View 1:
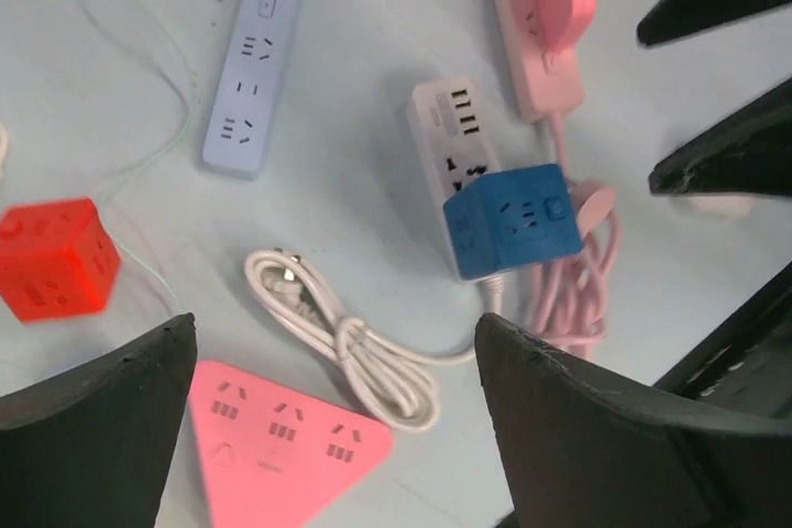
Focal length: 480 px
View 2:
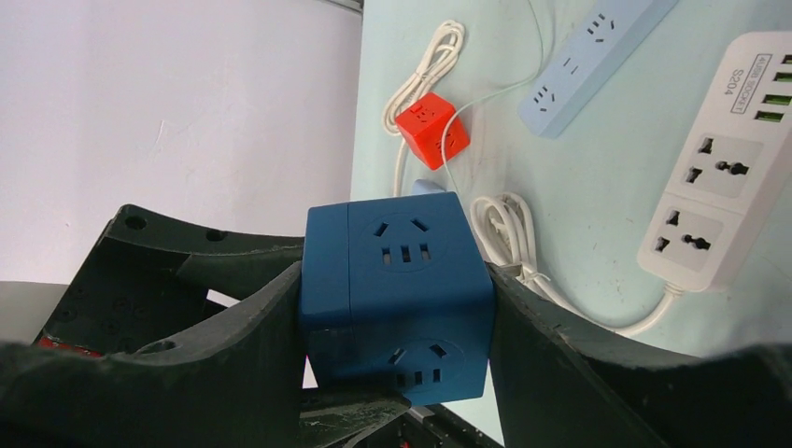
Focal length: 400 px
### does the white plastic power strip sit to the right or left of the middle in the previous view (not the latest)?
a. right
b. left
b

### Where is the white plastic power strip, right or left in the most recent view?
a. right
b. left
a

